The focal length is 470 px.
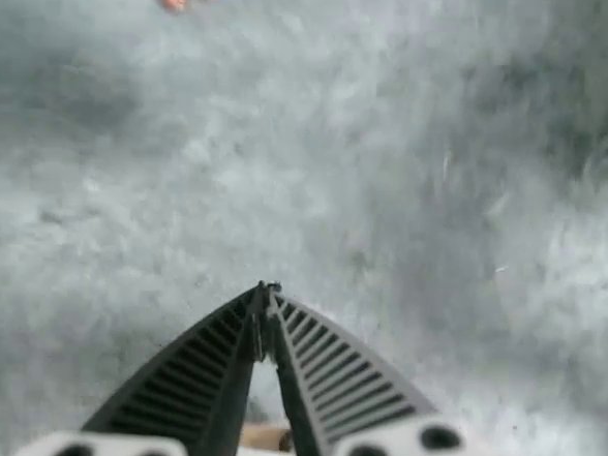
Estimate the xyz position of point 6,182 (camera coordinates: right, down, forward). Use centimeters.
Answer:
(-12.6, -1.9, 19.6)

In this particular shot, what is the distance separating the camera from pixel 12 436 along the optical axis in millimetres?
218

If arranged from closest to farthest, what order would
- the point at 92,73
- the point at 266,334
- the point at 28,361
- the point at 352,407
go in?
the point at 352,407 < the point at 266,334 < the point at 92,73 < the point at 28,361

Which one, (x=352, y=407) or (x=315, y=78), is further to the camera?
(x=315, y=78)

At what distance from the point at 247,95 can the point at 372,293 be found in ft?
0.333

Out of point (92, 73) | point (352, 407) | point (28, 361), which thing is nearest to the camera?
point (352, 407)

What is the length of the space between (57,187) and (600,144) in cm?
23.3

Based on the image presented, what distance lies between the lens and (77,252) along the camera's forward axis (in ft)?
0.664

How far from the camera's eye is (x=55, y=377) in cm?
21.4

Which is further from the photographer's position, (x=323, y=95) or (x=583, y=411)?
(x=583, y=411)

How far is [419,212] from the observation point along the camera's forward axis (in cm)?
20.5

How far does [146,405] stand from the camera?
86mm

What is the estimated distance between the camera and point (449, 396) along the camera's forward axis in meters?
0.222

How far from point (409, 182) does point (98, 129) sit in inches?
5.25

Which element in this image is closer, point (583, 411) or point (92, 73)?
point (92, 73)

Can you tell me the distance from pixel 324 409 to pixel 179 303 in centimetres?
13.7

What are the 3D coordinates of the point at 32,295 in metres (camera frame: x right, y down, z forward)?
(-0.120, 0.030, 0.205)

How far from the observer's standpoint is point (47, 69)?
188 millimetres

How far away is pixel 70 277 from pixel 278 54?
132 mm

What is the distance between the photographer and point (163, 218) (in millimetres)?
201

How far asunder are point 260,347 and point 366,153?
110 mm

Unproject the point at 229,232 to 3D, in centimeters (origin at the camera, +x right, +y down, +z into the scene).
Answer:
(-3.3, 0.2, 20.3)

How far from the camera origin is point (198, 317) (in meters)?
0.211
